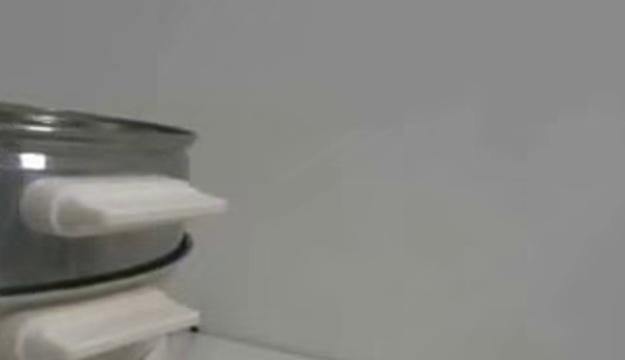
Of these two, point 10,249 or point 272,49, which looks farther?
point 272,49

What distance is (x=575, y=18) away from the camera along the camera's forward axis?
0.531 m

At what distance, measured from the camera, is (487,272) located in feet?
1.872

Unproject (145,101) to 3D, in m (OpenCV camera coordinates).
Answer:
(-0.172, -0.081, 0.706)

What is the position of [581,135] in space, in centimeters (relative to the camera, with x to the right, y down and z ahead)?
(23.7, -4.0, 53.2)

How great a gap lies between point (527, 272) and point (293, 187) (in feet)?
0.805

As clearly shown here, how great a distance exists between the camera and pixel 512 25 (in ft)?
1.823

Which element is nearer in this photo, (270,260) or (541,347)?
(541,347)

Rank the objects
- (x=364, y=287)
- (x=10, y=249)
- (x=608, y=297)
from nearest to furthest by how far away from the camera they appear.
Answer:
(x=10, y=249) → (x=608, y=297) → (x=364, y=287)

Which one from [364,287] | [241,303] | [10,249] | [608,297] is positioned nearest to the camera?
[10,249]

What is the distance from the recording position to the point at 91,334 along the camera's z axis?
29.9 cm

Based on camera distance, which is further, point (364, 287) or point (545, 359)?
point (364, 287)

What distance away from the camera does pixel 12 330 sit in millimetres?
295

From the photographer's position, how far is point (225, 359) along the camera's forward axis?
626 millimetres

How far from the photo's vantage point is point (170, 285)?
37.8cm

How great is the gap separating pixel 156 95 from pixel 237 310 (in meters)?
0.241

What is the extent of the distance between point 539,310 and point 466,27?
26.8 centimetres

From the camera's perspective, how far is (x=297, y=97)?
64.0cm

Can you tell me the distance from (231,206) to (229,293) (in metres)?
0.092

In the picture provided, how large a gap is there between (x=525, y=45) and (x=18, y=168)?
0.424 metres

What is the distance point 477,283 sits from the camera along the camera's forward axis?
1.886 feet

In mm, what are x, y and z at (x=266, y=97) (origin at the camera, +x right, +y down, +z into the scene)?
(-43, -81, 652)

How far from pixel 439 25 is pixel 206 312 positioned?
0.381 meters
